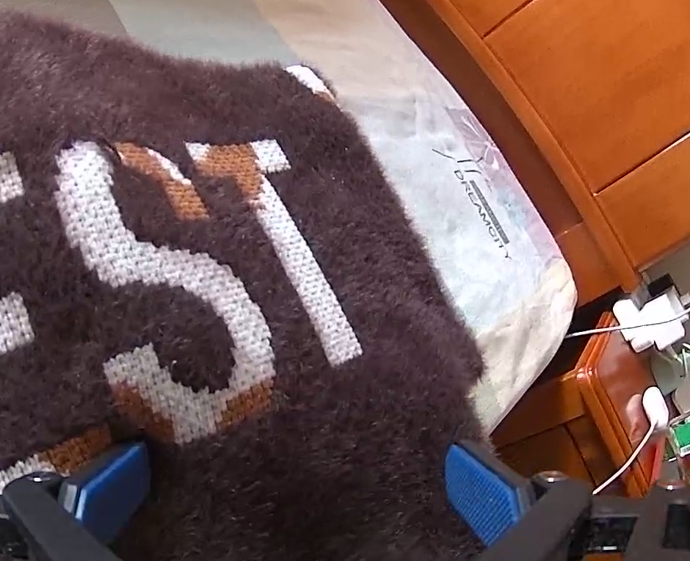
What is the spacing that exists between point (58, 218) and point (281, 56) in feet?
1.13

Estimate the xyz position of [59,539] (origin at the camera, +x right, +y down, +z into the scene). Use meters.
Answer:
(-0.042, 0.038, 0.067)

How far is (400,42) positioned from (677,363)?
1.752 ft

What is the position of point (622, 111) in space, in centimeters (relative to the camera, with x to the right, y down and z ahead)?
(34.8, -21.2, 60.3)

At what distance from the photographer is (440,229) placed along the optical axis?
18.21 inches

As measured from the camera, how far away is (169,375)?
0.14 meters

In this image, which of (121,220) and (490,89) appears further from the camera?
(490,89)

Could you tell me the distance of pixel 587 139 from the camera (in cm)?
63.3

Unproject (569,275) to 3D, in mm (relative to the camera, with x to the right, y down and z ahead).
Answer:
(264, -8, 612)

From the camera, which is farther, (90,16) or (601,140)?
(601,140)

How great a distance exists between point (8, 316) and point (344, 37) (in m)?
0.52

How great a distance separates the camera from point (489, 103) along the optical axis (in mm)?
692

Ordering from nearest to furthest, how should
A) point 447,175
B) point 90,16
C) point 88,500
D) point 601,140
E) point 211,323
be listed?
1. point 88,500
2. point 211,323
3. point 90,16
4. point 447,175
5. point 601,140

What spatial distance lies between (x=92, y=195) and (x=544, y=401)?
20.06 inches

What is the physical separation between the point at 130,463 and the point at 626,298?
65.3cm

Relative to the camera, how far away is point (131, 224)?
0.488ft

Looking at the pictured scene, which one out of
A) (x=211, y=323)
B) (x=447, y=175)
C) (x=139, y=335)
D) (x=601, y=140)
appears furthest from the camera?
(x=601, y=140)

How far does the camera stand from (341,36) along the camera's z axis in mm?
541

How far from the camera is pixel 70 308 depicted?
0.409 feet

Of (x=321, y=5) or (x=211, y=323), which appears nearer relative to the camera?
(x=211, y=323)

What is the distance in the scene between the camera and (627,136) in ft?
1.98

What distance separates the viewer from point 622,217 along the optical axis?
0.62 meters

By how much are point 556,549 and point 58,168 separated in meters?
0.15
